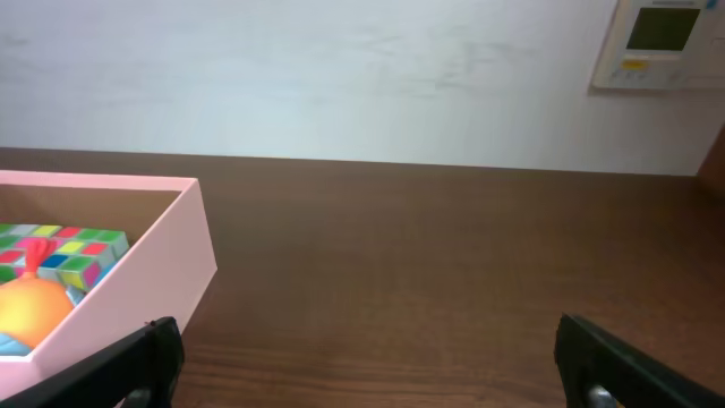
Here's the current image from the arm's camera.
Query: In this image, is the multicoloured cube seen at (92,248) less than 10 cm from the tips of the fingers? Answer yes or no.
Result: No.
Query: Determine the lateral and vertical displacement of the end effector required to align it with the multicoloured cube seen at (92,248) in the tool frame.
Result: 22.3 cm left / 8.9 cm down.
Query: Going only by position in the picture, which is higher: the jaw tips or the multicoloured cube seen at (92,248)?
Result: The multicoloured cube seen at (92,248).
